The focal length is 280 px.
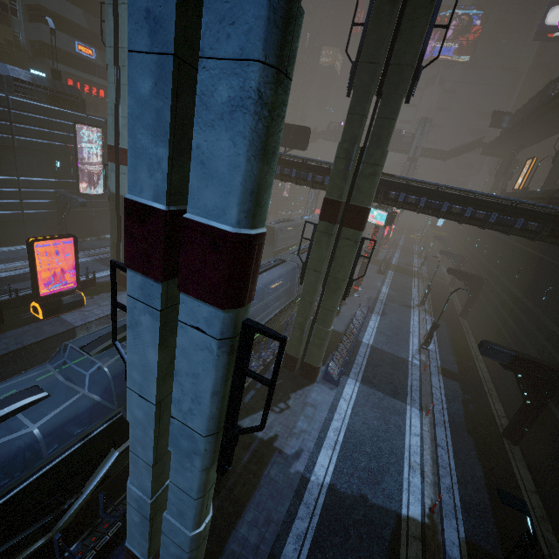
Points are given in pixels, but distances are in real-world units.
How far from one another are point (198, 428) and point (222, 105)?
4.86 metres

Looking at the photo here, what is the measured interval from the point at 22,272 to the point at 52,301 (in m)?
7.17

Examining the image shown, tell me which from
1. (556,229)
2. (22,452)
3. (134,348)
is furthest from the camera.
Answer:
(556,229)

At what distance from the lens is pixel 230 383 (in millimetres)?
4641

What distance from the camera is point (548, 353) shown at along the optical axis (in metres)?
15.3

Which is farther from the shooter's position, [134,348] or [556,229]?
[556,229]

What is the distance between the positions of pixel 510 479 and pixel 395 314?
1623 cm

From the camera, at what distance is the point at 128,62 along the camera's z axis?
11.5 ft

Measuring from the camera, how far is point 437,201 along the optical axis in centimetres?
1839

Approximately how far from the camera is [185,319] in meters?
4.25

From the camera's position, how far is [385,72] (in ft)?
37.5

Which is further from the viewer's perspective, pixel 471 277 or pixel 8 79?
pixel 471 277

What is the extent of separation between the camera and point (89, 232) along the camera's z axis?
3052cm

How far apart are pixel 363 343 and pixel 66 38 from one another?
145 feet

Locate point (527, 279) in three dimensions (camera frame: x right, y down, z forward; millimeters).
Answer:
(18629, -33, 20953)

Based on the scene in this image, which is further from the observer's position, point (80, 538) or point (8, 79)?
point (8, 79)

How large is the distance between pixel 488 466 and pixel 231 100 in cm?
1841

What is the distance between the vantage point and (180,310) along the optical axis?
4.25 m

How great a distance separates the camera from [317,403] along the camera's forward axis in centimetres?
1491

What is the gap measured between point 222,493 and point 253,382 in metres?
5.39

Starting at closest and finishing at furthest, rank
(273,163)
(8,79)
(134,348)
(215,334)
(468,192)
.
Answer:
(273,163) < (215,334) < (134,348) < (468,192) < (8,79)

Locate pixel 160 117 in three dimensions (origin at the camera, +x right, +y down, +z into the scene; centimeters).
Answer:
(-150, -204, 351)

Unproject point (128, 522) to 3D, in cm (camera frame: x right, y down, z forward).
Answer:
(-377, 609, 699)
